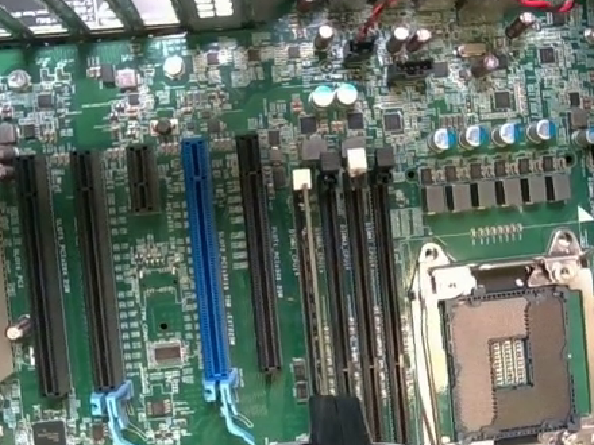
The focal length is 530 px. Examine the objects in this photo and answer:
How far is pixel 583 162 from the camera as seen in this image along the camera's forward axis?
0.719 feet

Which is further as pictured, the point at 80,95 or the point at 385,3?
the point at 80,95

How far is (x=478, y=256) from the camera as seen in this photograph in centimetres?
21.7

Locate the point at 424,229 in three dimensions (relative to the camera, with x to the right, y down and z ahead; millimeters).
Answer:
(52, 3, 215)

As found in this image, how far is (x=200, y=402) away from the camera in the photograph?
0.689 ft

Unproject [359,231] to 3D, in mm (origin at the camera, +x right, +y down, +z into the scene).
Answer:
(25, 3, 209)

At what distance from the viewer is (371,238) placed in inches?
8.34

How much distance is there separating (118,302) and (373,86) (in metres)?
0.13

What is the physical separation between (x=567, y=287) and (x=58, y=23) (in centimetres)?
22.2

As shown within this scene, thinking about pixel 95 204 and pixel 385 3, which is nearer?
pixel 385 3

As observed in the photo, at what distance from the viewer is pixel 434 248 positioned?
0.708 ft

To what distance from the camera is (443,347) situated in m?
0.21

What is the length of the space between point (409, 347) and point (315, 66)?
4.68 inches

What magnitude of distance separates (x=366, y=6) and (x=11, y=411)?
0.21 meters

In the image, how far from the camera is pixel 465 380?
21.6 centimetres

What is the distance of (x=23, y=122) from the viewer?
203mm

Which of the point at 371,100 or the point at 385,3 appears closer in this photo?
the point at 385,3

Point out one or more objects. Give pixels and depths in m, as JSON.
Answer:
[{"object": "empty CPU socket", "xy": [506, 355], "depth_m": 0.218}]
